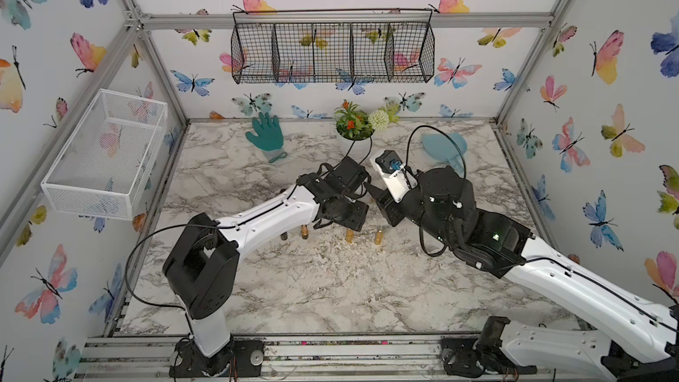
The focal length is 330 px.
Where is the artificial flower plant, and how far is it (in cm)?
(352, 122), 100.1 cm
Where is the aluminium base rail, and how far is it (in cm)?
(102, 359), 76.3 cm
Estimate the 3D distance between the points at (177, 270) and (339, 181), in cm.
32.5
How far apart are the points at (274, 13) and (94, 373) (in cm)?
98.2
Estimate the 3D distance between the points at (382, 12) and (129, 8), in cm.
69.7
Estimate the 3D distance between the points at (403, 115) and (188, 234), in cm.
97.4
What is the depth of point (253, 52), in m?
1.016
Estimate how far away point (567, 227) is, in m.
1.014
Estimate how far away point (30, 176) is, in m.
0.592
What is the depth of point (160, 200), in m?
1.085
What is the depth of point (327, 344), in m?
0.780
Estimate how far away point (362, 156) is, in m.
1.123
